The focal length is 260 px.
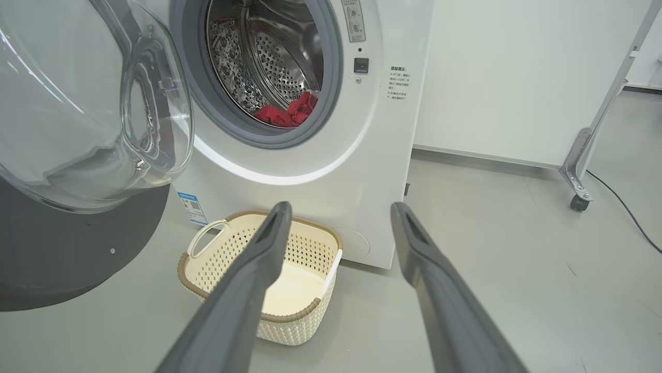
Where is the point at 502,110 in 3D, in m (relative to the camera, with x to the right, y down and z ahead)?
(0.610, -0.340, 0.877)

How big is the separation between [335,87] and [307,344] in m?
0.48

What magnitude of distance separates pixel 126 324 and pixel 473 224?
94.2 cm

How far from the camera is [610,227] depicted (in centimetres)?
75.4

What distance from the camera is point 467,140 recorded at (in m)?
0.97

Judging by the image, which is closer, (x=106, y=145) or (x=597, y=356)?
(x=106, y=145)

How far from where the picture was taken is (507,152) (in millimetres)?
948

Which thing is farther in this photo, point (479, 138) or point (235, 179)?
point (479, 138)

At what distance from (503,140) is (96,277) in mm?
1168

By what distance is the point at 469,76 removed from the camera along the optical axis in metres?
0.85

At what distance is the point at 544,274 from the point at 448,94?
65.3 cm

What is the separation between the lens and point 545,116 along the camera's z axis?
0.84 meters

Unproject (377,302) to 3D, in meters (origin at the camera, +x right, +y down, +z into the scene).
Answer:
(0.109, 0.219, 0.576)

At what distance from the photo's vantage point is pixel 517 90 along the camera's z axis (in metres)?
0.83

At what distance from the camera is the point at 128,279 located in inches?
24.50

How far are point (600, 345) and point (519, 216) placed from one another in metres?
0.42

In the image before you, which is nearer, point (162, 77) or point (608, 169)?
point (162, 77)

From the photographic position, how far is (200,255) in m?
0.51

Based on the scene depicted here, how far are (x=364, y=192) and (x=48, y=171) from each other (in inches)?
16.75

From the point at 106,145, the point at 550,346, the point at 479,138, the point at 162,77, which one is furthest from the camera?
the point at 479,138

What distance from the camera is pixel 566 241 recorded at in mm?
714

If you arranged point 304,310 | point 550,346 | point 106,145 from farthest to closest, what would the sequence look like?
point 550,346 → point 304,310 → point 106,145

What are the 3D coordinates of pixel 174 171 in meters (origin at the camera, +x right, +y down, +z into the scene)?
(-0.196, -0.045, 0.316)
